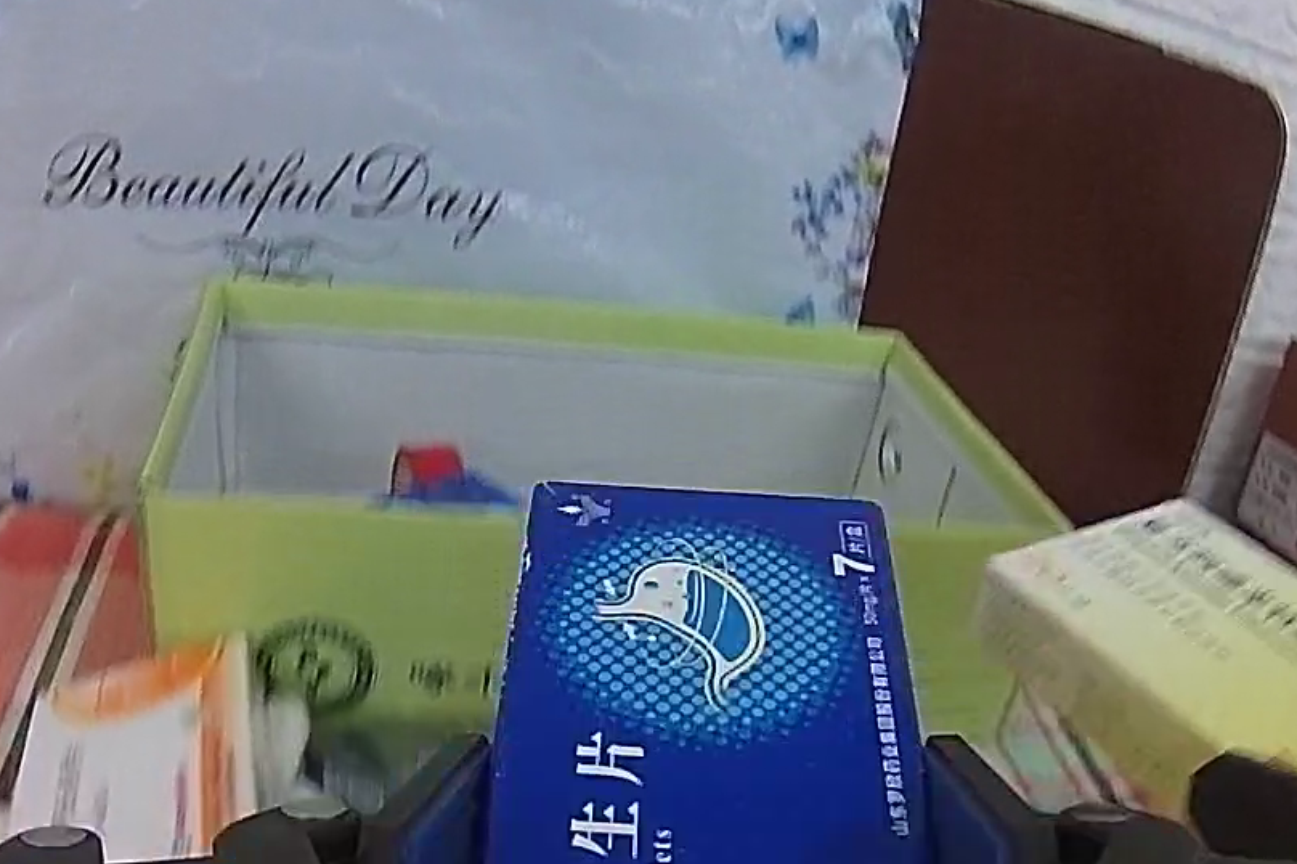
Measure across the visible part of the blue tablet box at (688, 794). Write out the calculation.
Actual size ≈ 5.2 cm
Edge pixels: (488, 802), (923, 786)
Size in pixels = √((923 - 488)² + (802 - 786)²) = 435 px
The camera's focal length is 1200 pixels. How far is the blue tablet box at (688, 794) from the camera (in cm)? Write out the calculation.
Distance = focal length · actual size / size in pixels = 1200 · 5.2 / 435 = 14.3 cm
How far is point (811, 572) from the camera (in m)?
0.167
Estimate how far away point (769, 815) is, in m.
0.135
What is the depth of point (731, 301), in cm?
47.6
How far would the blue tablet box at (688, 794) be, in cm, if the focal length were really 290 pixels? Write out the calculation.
Distance = focal length · actual size / size in pixels = 290 · 5.2 / 435 = 3.5 cm
